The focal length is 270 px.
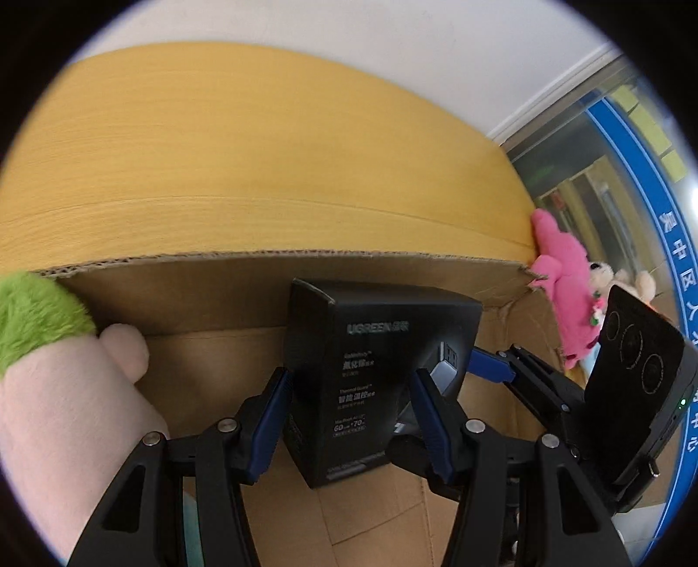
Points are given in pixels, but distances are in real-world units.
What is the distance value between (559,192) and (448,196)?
0.559m

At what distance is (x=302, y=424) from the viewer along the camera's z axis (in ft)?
0.398

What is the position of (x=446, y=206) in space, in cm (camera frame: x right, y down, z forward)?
(13.0, -13.0, 33.5)

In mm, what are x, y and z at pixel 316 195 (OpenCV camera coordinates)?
(-31, -97, 232)

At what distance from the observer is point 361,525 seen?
150 mm

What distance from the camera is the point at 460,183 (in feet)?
1.263

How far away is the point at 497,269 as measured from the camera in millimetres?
197

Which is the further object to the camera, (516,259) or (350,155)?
(516,259)

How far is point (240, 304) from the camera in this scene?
13.2 cm

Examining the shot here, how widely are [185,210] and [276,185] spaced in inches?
3.24

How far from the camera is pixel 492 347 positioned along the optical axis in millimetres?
277

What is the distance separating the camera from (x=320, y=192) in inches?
9.27

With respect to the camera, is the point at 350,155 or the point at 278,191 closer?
the point at 278,191

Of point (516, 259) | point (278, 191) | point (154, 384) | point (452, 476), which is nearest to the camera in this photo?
point (452, 476)

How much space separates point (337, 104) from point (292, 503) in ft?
1.451

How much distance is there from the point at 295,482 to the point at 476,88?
78.7 cm

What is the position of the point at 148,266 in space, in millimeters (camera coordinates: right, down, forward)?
(-78, -14, 82)

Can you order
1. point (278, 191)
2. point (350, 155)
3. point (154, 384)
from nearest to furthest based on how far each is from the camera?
point (154, 384)
point (278, 191)
point (350, 155)

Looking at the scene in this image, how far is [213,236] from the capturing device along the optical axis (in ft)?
0.574

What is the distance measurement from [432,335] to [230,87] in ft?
1.152

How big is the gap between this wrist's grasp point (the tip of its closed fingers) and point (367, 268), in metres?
0.054

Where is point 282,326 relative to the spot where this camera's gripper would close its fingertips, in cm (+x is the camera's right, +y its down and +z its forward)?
(-4.5, -1.9, 4.3)

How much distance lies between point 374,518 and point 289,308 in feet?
0.560

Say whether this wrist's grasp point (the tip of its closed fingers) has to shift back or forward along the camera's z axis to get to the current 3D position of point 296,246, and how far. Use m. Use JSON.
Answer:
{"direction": "forward", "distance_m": 0.075}

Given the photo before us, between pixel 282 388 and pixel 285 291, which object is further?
pixel 285 291

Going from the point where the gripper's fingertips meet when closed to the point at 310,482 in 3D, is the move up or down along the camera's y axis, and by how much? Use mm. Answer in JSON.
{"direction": "down", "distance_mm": 60}

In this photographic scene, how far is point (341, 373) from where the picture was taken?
0.351 ft
